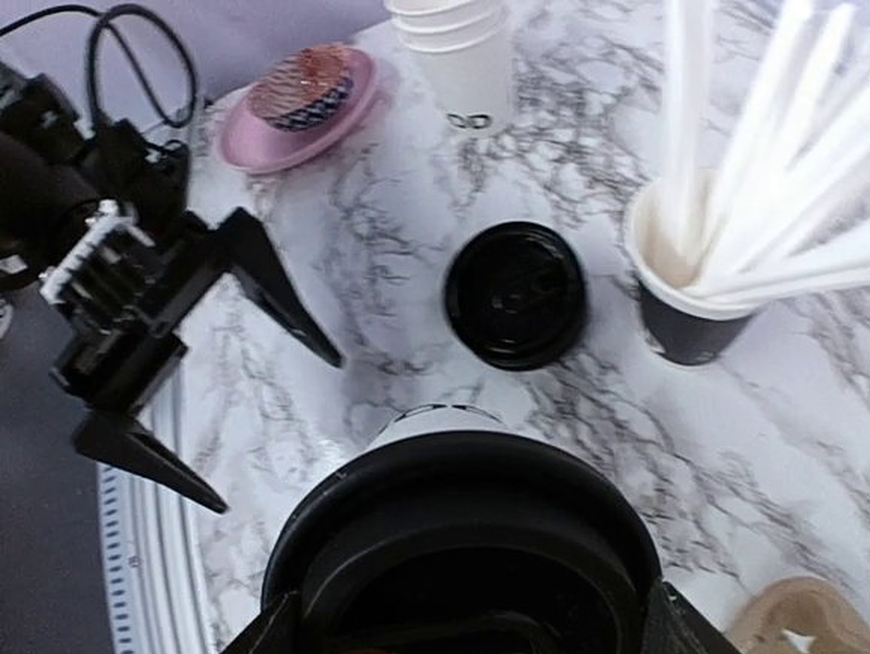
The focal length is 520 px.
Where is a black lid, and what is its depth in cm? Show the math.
Location: (517, 282)
Opposite edges: (515, 222), (515, 369)
Size in pixels = 369 − 222 = 147 px
True size ≈ 9.3 cm
Depth = focal length × true size / size in pixels = 520 × 9.3 / 147 = 32.9 cm
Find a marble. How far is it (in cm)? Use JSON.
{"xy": [798, 455], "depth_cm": 27.9}
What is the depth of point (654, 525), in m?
0.287
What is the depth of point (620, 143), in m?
0.402
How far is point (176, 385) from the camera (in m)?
0.415
